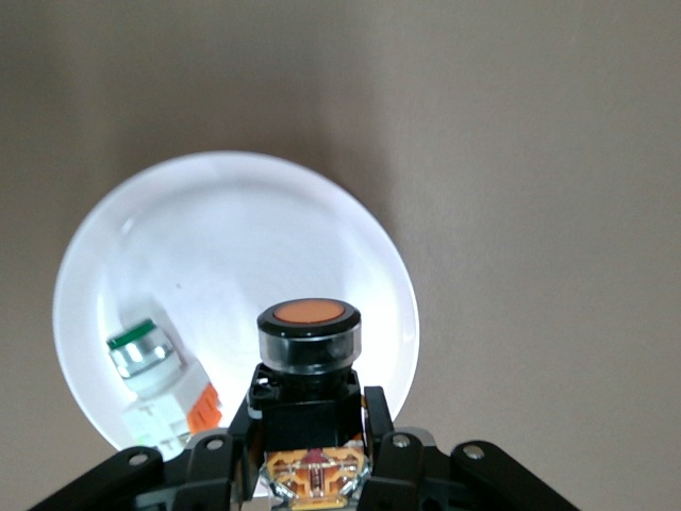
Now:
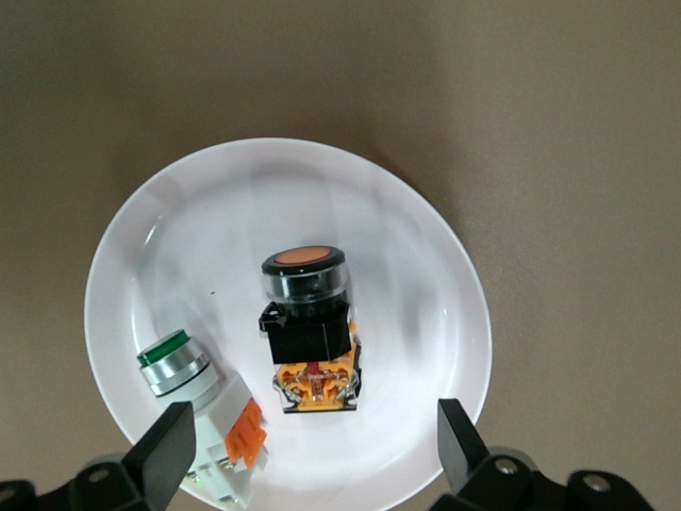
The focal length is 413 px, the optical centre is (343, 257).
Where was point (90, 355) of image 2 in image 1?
[59, 340]
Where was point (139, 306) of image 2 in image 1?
[107, 296]
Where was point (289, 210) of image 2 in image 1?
[252, 216]
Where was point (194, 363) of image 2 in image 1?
[158, 348]
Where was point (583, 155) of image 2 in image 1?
[496, 185]
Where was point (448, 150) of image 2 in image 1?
[389, 173]
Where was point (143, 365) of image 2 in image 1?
[111, 349]
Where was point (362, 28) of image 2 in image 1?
[322, 65]
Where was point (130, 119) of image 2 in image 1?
[106, 125]
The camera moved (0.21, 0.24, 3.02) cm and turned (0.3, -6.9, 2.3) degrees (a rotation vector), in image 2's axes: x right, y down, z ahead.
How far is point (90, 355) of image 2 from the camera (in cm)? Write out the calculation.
Same point in image 1: (59, 340)
Lens distortion: small
Without the rotation = (59, 340) rotated by (-0.3, 6.9, -2.3) degrees = (130, 346)
Shift in x = 130 - 90 = 40 px
Pixels from centre = 130 - 343 = -213 px
Depth = (focal length · move right - pixels from centre · move ahead) / shift = (413 · 0.21 - (-213) · 3.02) / 40 = (86.73 - (-643.26)) / 40 = 729.99 / 40 = 18.2 cm
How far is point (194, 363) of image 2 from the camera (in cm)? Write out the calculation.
Same point in image 1: (158, 348)
Lens distortion: small
Without the rotation = (158, 348) rotated by (-0.3, 6.9, -2.3) degrees = (218, 352)
Shift in x = 218 - 194 = 24 px
Pixels from centre = 218 - 343 = -125 px
Depth = (focal length · move right - pixels from centre · move ahead) / shift = (413 · 0.21 - (-125) · 3.02) / 24 = (86.73 - (-377.5)) / 24 = 464.23 / 24 = 19.3 cm
